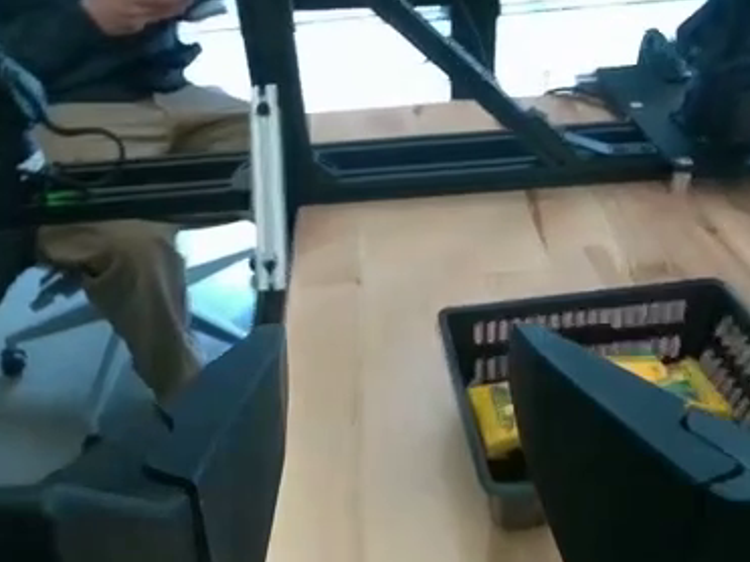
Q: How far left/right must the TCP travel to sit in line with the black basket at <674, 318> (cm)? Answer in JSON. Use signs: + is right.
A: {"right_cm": 16.5}
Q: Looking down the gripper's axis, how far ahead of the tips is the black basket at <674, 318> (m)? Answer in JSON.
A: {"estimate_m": 0.220}
